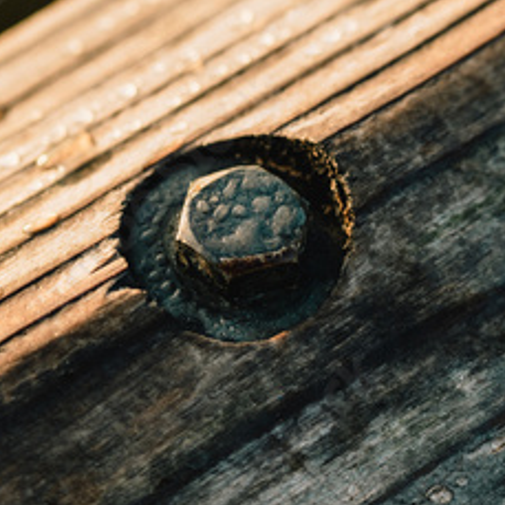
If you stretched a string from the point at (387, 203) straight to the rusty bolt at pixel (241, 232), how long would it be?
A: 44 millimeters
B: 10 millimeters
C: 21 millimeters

C

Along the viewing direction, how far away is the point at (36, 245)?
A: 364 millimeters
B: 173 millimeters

B

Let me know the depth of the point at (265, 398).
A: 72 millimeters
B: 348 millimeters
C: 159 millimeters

C

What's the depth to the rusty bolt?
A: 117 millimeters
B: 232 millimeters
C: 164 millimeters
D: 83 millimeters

C

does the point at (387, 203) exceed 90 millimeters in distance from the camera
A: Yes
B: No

A

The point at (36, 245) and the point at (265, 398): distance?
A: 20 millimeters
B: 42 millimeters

B

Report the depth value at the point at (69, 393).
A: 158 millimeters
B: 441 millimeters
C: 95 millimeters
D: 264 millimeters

A

